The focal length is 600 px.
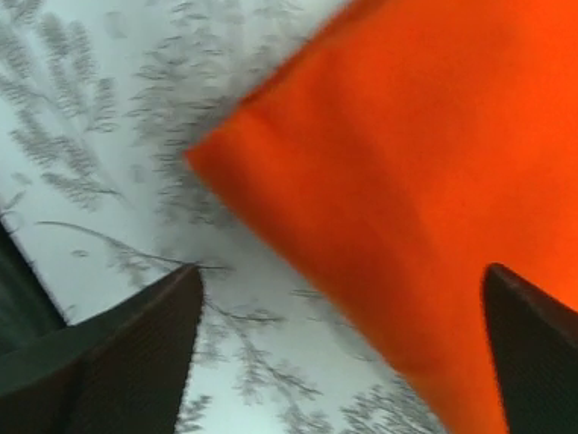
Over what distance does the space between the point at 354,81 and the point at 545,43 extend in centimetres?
6.1

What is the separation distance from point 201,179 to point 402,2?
0.262 feet

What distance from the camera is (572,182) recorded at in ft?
0.61

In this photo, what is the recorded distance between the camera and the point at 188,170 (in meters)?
0.20

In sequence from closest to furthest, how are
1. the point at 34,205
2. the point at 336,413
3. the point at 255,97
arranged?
the point at 255,97 → the point at 34,205 → the point at 336,413

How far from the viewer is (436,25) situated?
17.0 cm

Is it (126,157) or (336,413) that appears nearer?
(126,157)

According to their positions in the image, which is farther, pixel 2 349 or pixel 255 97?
pixel 2 349

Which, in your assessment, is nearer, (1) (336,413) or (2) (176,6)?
(2) (176,6)

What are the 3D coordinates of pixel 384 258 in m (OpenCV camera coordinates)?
(0.030, 0.013, 0.184)

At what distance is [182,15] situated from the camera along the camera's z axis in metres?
0.19

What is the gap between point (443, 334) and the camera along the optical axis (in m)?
0.19

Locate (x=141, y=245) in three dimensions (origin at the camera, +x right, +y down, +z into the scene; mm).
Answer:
(-49, 9, 207)

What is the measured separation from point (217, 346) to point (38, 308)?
62 millimetres

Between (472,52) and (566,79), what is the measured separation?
0.03 m

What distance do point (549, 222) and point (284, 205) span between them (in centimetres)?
8.6

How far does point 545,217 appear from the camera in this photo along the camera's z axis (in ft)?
0.61

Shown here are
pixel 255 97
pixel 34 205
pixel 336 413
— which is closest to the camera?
pixel 255 97

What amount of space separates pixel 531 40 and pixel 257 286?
0.398ft

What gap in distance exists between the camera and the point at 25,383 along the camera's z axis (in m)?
0.08

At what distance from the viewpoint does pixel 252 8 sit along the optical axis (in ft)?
0.62

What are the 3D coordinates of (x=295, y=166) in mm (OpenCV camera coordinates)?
(2, -15, 178)

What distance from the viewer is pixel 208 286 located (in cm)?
21.1
